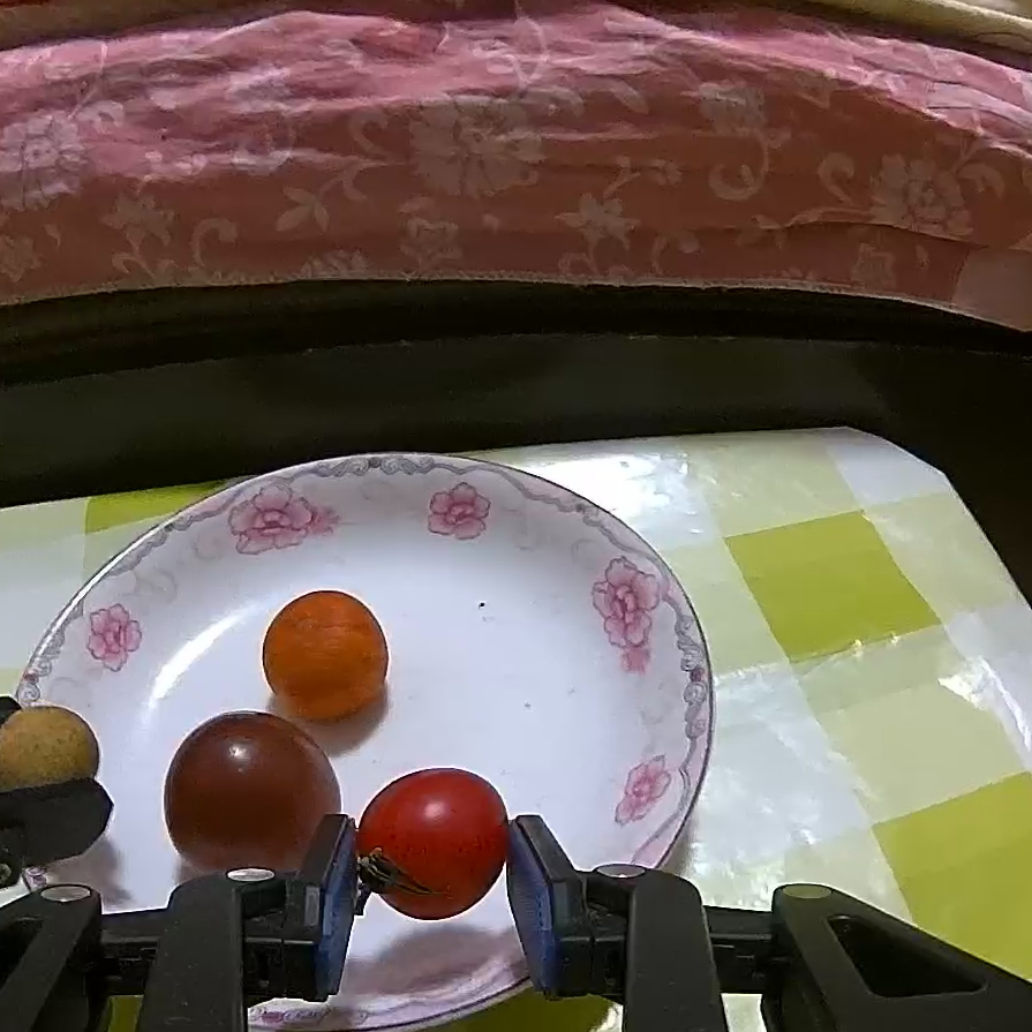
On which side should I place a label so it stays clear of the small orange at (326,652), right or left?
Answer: Right
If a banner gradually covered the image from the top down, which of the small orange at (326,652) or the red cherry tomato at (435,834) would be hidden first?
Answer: The small orange
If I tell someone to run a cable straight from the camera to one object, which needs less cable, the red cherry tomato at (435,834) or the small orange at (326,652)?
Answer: The red cherry tomato
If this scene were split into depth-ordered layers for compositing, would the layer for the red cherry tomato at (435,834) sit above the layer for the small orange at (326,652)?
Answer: Yes
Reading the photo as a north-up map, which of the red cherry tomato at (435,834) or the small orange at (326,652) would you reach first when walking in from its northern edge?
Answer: The small orange
